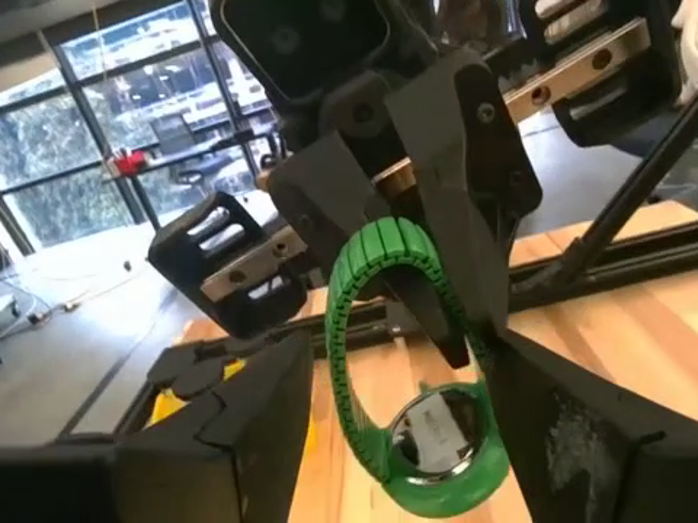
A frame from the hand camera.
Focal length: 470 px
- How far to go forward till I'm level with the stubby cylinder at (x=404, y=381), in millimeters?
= 316
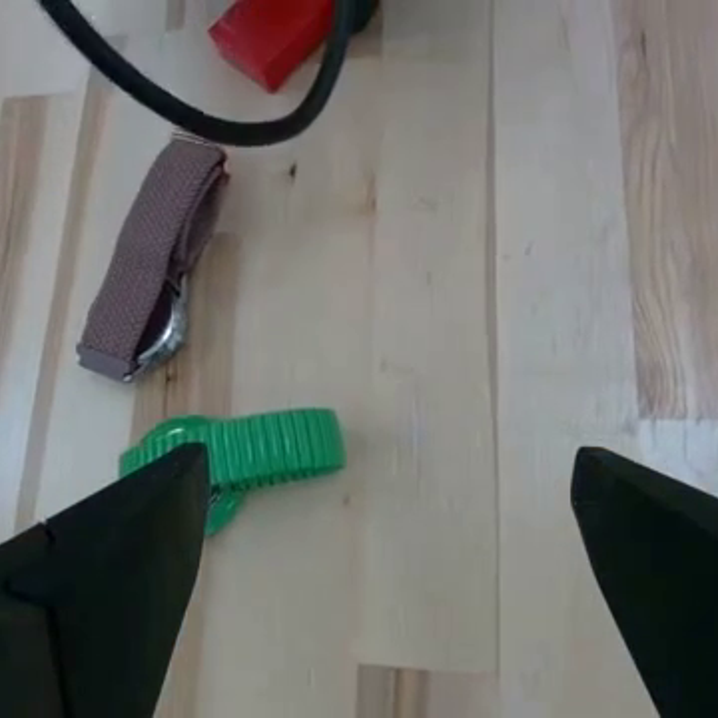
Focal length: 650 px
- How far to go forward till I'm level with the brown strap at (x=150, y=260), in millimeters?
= 136
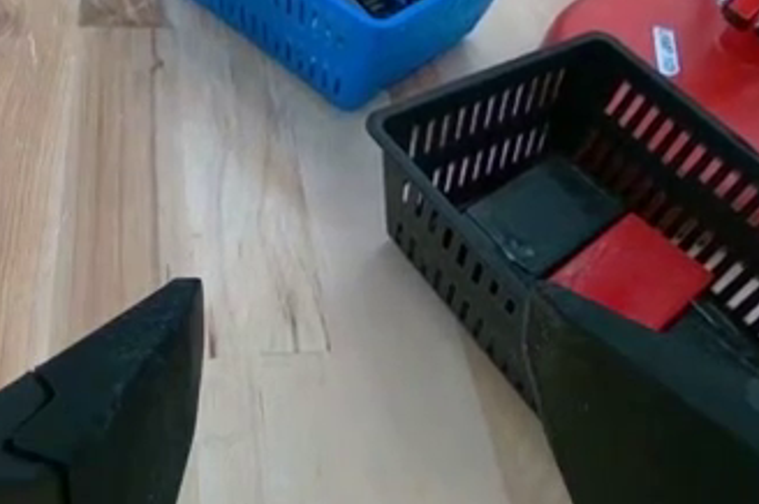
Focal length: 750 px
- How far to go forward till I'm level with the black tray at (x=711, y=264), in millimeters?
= 139
